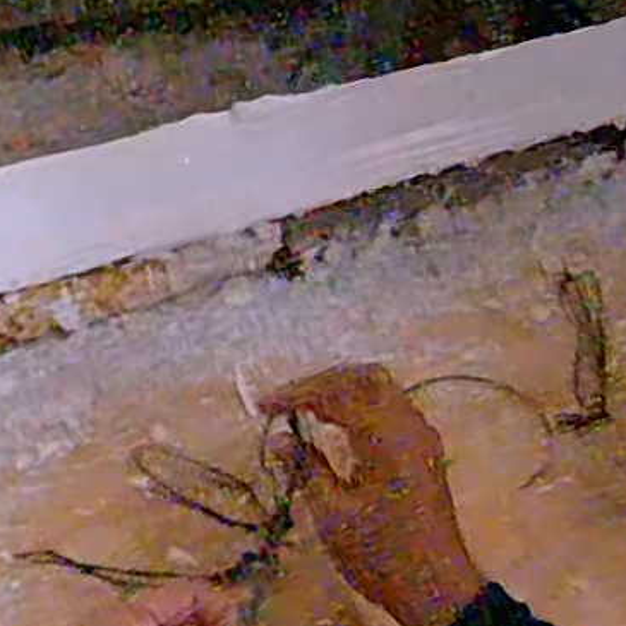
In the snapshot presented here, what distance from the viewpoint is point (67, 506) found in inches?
21.37

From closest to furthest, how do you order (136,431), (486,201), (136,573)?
1. (136,573)
2. (136,431)
3. (486,201)

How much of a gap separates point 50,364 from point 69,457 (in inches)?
3.29

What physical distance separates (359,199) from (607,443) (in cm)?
26.2

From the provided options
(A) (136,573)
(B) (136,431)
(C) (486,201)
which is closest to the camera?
(A) (136,573)

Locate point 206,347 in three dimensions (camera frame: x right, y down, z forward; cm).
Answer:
(-7.0, 2.3, 65.3)

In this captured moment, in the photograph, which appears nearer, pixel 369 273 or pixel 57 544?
pixel 57 544

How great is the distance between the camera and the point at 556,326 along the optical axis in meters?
0.668

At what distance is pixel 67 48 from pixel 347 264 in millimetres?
864

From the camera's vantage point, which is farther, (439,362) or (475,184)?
(475,184)

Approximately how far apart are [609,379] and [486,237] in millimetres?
161

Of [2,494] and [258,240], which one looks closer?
[2,494]

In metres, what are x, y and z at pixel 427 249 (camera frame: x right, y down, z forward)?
(0.085, -0.047, 0.725)

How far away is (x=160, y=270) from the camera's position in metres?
0.650

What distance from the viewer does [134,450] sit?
57.3cm

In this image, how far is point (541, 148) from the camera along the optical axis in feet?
2.561

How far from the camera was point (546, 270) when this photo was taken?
0.711m

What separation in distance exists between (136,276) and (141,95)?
31.94 inches

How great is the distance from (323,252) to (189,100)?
0.726m

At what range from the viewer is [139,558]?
517 mm

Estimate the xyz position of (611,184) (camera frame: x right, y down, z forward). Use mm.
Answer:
(242, -104, 785)

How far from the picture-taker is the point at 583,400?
61.9 centimetres

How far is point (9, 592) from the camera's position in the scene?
50.5 centimetres
